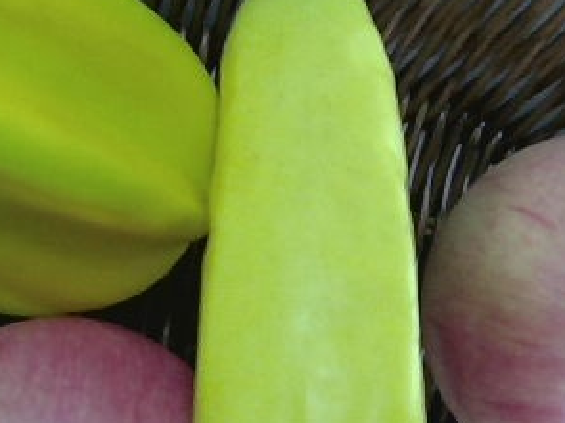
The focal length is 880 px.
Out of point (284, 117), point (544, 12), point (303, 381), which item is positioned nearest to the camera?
point (303, 381)

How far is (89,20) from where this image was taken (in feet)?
0.541

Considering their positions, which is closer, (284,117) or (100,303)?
(284,117)

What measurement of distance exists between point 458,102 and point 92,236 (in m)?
0.113

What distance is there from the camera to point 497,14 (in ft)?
0.701

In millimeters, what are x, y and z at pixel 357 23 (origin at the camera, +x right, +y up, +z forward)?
(14, 35, 167)

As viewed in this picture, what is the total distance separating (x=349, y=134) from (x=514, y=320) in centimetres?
5.7

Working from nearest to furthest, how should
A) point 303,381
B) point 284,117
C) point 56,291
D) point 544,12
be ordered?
point 303,381
point 284,117
point 56,291
point 544,12

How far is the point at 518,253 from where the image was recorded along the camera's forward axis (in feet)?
0.592

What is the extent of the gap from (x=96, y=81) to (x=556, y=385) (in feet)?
0.349

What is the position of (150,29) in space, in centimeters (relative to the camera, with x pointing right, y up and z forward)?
(-2.6, 3.6, 17.4)

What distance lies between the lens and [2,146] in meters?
0.150

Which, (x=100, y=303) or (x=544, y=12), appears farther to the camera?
(x=544, y=12)

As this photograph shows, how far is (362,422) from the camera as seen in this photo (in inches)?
5.14

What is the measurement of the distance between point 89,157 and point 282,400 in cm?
5.8

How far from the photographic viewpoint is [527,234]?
0.181 meters

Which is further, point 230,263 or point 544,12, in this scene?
point 544,12

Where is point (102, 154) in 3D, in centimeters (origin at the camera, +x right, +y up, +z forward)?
(-3.3, 1.1, 16.0)

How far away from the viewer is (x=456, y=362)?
190mm

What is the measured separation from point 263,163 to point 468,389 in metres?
0.074

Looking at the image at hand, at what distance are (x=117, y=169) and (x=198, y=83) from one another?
0.093ft

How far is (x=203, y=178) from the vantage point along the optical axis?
0.573ft

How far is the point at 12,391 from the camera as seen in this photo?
153mm
